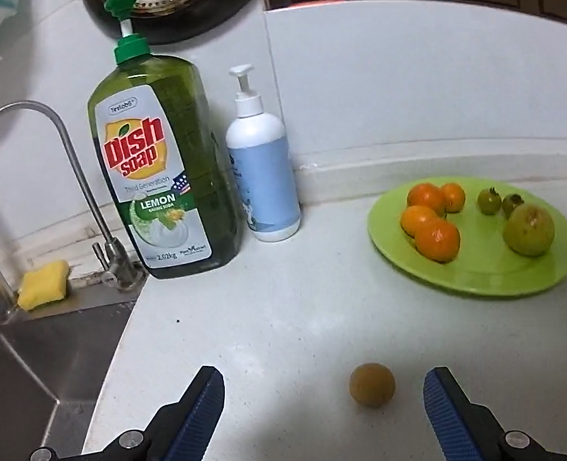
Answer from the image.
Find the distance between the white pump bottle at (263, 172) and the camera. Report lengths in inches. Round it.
Roughly 13 inches from the viewpoint.
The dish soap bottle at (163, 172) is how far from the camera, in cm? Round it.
About 29 centimetres.
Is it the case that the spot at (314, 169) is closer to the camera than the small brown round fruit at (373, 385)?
No.
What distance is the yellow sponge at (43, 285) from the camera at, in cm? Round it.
It's 40 centimetres away.
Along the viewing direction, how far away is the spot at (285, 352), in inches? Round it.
Close to 9 inches.
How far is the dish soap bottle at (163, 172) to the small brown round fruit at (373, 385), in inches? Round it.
They're about 9 inches apart.
